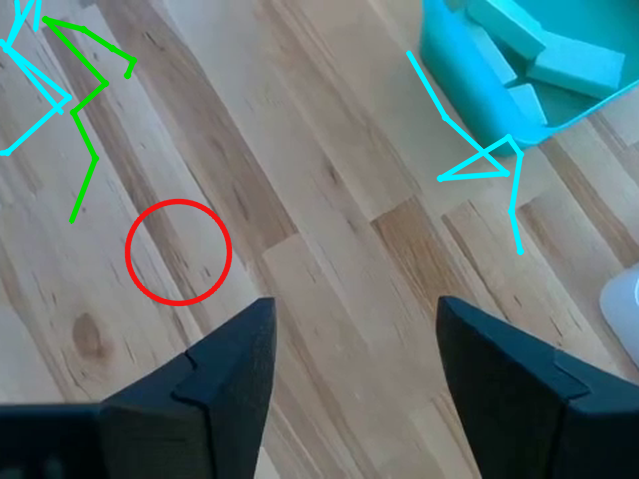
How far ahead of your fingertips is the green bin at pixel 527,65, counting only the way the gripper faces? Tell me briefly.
Estimated 23.3 cm.
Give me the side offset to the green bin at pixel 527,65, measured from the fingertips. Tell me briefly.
Maybe 13.5 cm right.
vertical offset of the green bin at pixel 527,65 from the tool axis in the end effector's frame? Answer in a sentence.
Go 6.6 cm up.
